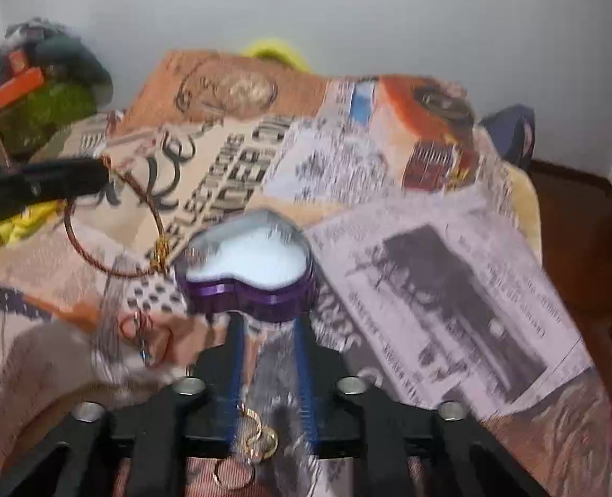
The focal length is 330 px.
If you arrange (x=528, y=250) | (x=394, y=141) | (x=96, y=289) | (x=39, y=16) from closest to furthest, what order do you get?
(x=96, y=289)
(x=528, y=250)
(x=394, y=141)
(x=39, y=16)

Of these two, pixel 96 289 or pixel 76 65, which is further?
pixel 76 65

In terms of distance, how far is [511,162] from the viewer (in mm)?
1148

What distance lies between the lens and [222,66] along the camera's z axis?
0.622 metres

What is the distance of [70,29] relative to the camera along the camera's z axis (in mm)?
1127

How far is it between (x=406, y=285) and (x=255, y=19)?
1408 mm

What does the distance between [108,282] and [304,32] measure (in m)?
1.369

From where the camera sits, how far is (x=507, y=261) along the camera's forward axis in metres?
0.255

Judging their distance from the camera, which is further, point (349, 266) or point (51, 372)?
point (349, 266)

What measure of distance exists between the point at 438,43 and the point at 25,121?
1973 mm

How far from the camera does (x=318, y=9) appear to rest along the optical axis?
1112mm

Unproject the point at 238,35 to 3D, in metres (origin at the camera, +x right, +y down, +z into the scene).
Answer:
(-0.275, -0.956, 1.222)

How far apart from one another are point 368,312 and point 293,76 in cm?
71.7

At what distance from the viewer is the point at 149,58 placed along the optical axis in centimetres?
129.9

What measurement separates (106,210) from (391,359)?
30.7cm

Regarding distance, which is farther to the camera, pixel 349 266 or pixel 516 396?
pixel 349 266

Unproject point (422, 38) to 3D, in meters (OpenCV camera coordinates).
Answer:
(0.534, -0.890, 1.136)

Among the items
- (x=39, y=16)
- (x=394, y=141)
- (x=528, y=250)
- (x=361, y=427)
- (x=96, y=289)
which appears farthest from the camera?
(x=39, y=16)

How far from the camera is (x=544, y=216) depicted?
4.082 feet

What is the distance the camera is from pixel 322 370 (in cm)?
8.9

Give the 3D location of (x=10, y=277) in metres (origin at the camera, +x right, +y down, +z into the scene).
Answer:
(-0.257, 0.027, 0.200)

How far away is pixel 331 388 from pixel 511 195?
0.484 metres

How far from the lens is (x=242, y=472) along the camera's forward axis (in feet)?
0.471
